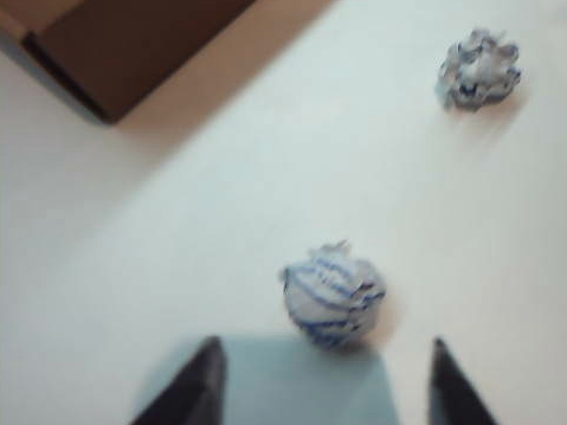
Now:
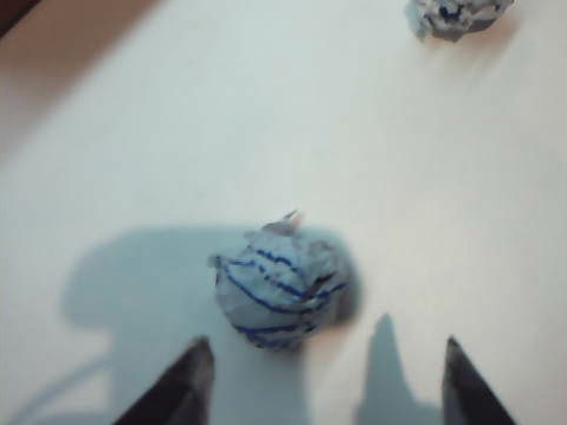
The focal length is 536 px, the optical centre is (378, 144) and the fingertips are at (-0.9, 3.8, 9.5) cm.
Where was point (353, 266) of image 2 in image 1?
[391, 288]
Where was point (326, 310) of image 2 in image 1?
[369, 313]
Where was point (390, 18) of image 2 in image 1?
[422, 95]
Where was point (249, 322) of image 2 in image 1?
[309, 317]
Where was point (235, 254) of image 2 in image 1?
[300, 264]
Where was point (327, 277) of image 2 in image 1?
[370, 285]
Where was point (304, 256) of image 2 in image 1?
[353, 266]
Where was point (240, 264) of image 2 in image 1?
[304, 271]
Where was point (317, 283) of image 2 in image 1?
[362, 288]
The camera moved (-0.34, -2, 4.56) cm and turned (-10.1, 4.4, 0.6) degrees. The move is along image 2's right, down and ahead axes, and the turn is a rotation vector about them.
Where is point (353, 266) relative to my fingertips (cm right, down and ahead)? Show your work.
Match in image 1: (391, 288)
Lens distortion: small
Corrected for the turn = (391, 288) rotated by (10.1, -4.4, -0.6) degrees = (351, 190)
Parallax in y = 190 − 266 = -76 px
Pixels from centre = 190 − 144 = 46 px
Depth = (focal length × move down − pixels from centre × move ahead) ÷ parallax = (536 × (-2) − 46 × 4.56) ÷ (-76) = (-1072 − 209.76) ÷ (-76) = -1281.76 ÷ (-76) = 16.9 cm
Right of the camera = (x − centre x) × depth ÷ focal length = (353 − 378) × 16.9 ÷ 536 = -0.8 cm
Down from the camera = (y − centre y) × depth ÷ focal length = (266 − 144) × 16.9 ÷ 536 = 3.8 cm
Offset = (right, down, depth) − fingertips = (-0.8, 3.8, 16.9) − (-0.9, 3.8, 9.5) = (0.1, 0.0, 7.4) cm
Between the fingers? no
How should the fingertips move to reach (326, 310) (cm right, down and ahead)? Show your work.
Match in image 1: (369, 313)
Lens distortion: small
Corrected for the turn = (369, 313) rotated by (10.1, -4.4, -0.6) degrees = (330, 214)
Parallax in y = 214 − 310 = -96 px
Pixels from centre = 214 − 144 = 70 px
Depth = (focal length × move down − pixels from centre × move ahead) ÷ parallax = (536 × (-2) − 70 × 4.56) ÷ (-96) = (-1072 − 319.2) ÷ (-96) = -1391.2 ÷ (-96) = 14.5 cm
Right of the camera = (x − centre x) × depth ÷ focal length = (326 − 378) × 14.5 ÷ 536 = -1.4 cm
Down from the camera = (y − centre y) × depth ÷ focal length = (310 − 144) × 14.5 ÷ 536 = 4.5 cm
Offset = (right, down, depth) − fingertips = (-1.4, 4.5, 14.5) − (-0.9, 3.8, 9.5) = (-0.5, 0.7, 5.0) cm
Between the fingers? no
